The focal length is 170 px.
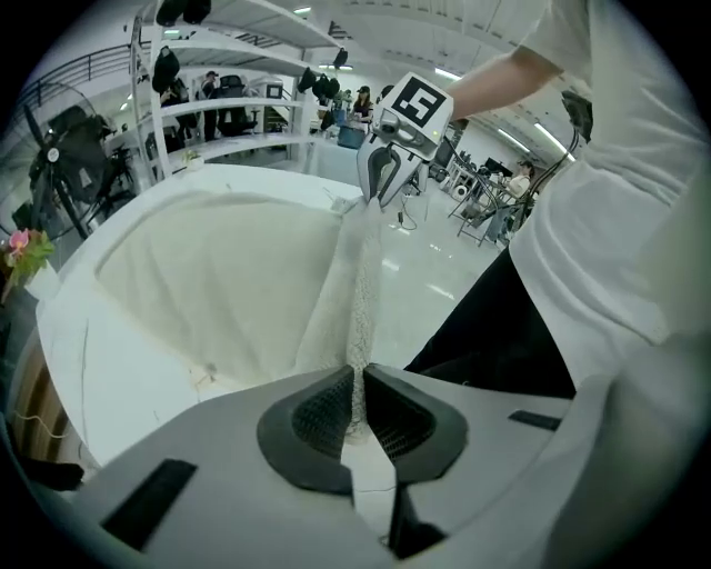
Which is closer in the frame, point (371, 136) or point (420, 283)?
point (371, 136)

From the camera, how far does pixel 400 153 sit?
210 millimetres

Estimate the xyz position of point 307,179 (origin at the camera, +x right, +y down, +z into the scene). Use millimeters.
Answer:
(-139, -295, 419)

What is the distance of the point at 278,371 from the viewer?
0.143 meters

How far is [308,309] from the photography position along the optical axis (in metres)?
0.184

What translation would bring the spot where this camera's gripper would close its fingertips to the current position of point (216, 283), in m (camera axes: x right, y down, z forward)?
(-0.184, -0.054, 0.064)

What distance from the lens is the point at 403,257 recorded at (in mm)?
1591

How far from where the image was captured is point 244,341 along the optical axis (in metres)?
0.147

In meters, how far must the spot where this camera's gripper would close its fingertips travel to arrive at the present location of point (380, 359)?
0.921

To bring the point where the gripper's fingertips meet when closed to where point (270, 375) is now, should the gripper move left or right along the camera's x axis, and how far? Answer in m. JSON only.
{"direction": "left", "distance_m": 0.089}

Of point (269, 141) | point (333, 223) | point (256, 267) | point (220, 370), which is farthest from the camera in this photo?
point (269, 141)

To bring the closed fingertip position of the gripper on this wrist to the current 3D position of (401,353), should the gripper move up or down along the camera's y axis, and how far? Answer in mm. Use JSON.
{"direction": "down", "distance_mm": 382}

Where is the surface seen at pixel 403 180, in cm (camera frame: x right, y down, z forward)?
(7.2, -15.9, 22.8)

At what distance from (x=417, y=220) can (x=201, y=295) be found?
8.051 feet

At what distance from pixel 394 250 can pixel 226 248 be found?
5.096 ft

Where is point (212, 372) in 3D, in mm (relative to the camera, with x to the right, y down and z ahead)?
(-138, 85, 121)

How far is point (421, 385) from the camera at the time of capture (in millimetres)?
78

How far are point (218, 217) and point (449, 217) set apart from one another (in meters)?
3.253

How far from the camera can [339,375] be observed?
0.321 ft

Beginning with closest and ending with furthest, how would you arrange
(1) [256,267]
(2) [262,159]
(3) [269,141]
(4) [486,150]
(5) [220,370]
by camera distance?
(5) [220,370], (1) [256,267], (3) [269,141], (2) [262,159], (4) [486,150]

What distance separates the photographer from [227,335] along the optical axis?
145mm

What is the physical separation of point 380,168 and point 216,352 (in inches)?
13.69

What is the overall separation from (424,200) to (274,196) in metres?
3.242

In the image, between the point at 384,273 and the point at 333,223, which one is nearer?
the point at 333,223

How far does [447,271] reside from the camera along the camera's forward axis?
1633 millimetres

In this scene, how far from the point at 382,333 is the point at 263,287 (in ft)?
3.115
